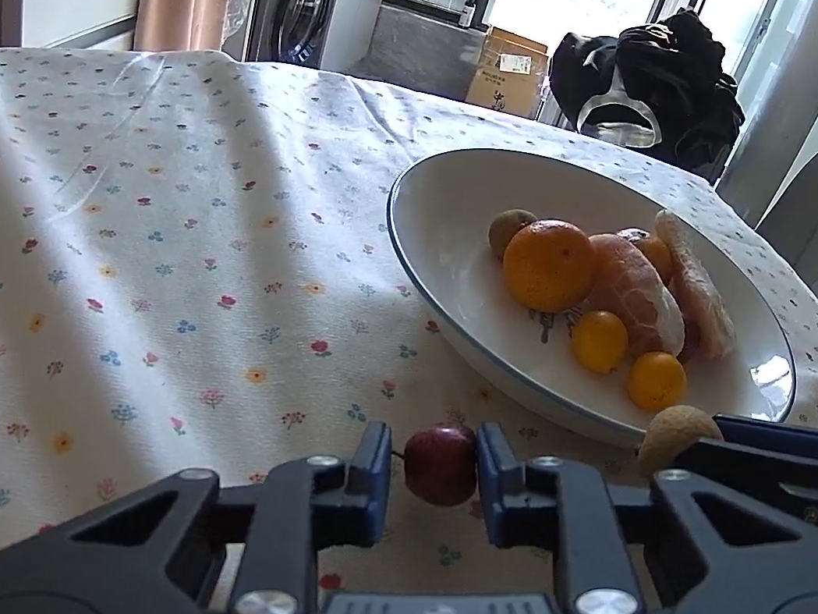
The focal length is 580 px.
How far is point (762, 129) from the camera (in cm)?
116.3
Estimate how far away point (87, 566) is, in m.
0.06
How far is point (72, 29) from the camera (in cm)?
78.3
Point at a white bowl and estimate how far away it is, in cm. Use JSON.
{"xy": [440, 208], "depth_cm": 27.8}
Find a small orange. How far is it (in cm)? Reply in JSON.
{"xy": [549, 258], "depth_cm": 25.2}
